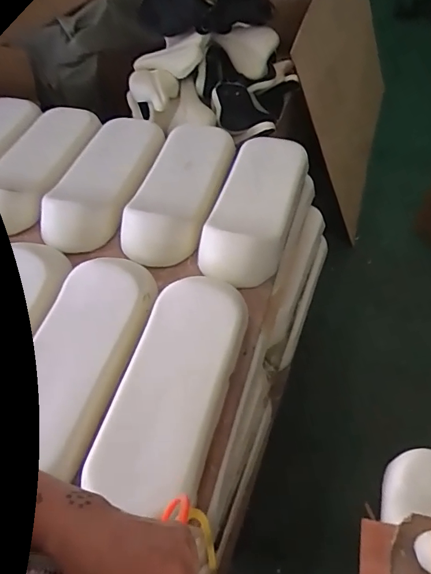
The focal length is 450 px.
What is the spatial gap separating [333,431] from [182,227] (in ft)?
2.578

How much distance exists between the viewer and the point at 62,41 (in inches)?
49.42

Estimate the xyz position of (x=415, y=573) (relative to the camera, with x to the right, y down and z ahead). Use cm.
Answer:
(23.8, 34.2, 53.6)

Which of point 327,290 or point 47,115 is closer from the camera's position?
point 47,115

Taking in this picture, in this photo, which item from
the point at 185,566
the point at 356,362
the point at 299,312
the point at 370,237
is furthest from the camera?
the point at 370,237

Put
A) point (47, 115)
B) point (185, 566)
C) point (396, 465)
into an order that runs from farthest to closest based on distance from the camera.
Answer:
point (47, 115)
point (396, 465)
point (185, 566)

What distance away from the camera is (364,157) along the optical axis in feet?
5.242

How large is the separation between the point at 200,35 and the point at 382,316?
1047 mm

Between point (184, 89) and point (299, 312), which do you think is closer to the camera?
point (299, 312)

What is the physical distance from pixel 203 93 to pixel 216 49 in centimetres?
12.2

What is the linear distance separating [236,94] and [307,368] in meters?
0.845

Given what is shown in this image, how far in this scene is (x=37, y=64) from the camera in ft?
4.229

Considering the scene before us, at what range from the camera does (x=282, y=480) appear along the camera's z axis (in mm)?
1235

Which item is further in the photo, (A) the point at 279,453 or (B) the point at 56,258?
(A) the point at 279,453

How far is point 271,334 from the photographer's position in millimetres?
925

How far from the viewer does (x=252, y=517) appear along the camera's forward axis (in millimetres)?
1216

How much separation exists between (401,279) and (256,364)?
1.027 metres

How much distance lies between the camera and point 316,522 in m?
1.183

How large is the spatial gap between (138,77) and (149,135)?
0.958 feet

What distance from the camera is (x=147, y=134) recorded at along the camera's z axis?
3.592ft

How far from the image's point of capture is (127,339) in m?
0.784

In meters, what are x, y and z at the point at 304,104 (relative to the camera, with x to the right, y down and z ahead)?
(0.271, -0.554, 1.366)

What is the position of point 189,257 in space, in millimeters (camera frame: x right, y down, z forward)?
(-52, -58, 895)
